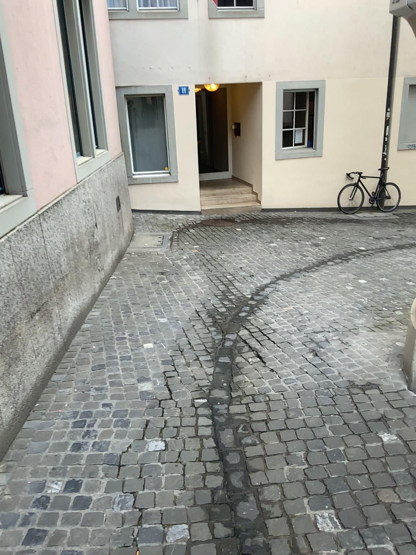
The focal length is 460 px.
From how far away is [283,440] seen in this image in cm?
256

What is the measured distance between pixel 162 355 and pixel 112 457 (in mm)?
1287

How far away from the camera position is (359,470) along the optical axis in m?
2.28

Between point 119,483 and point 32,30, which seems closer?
point 119,483

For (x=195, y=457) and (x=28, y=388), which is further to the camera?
(x=28, y=388)

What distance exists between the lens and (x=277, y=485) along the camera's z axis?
2225 millimetres

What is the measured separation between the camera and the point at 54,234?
141 inches

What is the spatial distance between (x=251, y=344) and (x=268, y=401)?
0.90 meters

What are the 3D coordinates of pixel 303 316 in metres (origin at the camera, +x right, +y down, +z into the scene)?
(0.92, 0.43, 4.39)

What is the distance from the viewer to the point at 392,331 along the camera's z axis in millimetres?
4008

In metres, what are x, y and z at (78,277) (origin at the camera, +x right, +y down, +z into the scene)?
(-1.19, 0.06, 4.24)

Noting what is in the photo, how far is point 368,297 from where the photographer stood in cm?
488

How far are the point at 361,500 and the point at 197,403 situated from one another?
121 cm

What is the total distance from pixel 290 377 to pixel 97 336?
175 centimetres

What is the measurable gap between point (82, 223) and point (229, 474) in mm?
2998

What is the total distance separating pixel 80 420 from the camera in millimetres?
2795

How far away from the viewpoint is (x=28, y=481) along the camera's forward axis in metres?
2.27

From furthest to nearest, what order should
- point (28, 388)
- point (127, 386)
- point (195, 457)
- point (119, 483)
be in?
point (127, 386) → point (28, 388) → point (195, 457) → point (119, 483)

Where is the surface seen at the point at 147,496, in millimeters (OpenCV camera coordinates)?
(-283, 1067, 2186)

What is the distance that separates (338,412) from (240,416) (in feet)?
1.93

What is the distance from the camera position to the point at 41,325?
3.12 meters

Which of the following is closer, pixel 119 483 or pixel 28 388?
pixel 119 483

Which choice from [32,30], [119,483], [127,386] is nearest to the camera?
[119,483]
